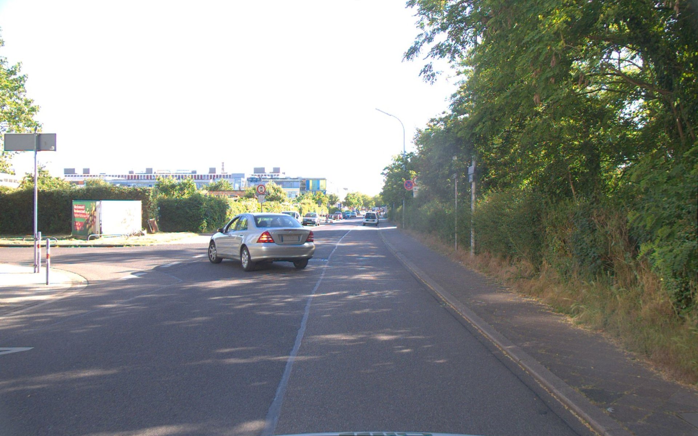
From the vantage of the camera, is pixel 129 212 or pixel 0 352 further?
pixel 129 212

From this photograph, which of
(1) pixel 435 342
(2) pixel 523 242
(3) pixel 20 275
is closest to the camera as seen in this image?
(1) pixel 435 342

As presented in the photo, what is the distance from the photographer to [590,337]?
6.79 metres

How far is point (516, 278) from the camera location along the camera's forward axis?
37.7 ft

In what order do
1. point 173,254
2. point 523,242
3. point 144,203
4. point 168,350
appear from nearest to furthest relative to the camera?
point 168,350 → point 523,242 → point 173,254 → point 144,203

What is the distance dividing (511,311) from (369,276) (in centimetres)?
501

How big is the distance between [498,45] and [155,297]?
275 inches

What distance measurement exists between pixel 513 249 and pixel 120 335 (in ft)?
29.7

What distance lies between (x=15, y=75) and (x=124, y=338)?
2656 centimetres

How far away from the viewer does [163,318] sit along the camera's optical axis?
8.07 metres

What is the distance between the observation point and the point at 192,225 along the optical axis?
36749 millimetres

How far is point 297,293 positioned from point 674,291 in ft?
19.7

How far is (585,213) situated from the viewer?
9335 mm

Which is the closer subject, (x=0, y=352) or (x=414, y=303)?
(x=0, y=352)

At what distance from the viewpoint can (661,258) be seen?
20.4 ft

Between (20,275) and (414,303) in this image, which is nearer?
(414,303)

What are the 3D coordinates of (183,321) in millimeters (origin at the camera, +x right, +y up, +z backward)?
(-2307, -1376, -7907)

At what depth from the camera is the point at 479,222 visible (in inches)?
641

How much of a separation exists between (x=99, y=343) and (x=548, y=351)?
4.96 metres

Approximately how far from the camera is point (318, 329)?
750cm

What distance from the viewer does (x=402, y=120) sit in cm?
4562

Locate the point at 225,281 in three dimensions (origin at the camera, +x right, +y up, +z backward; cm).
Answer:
(-268, -133, -1220)

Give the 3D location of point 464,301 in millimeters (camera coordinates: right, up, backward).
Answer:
(1798, -1350, -9594)
